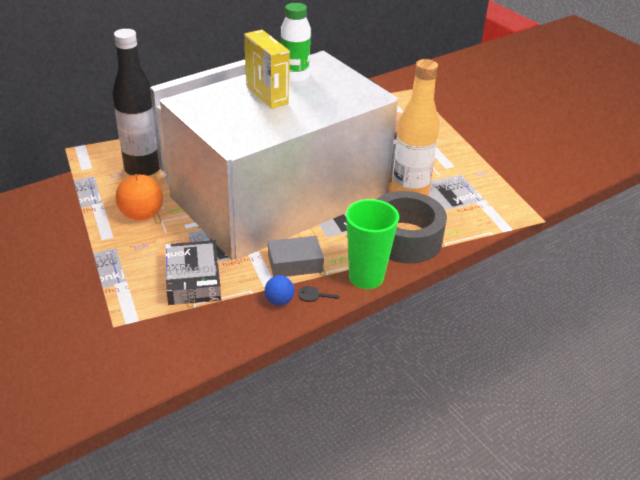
- At what distance from the camera does the bottle at (417, 134) appear, in cm?
- 111.5 cm.
- For the spot at (556, 306) and the block at (295, 256), whose distance to the camera is larger?
- The spot at (556, 306).
- Farther one, the box at (267, 68) or the spot at (143, 389)?
- The box at (267, 68).
- How much distance separates the camera from the spot at (426, 138), in cm?
- 112.1 cm.
- Is it the case that the spot at (615, 431) is closer to the camera than the spot at (175, 90)?
- No.
- So how far is the spot at (426, 138) from the spot at (175, 90), in cm?
- 38.3 cm.
- Length of the straight line joining the bottle at (417, 134) and the box at (267, 68), in cm?
- 23.5 cm.
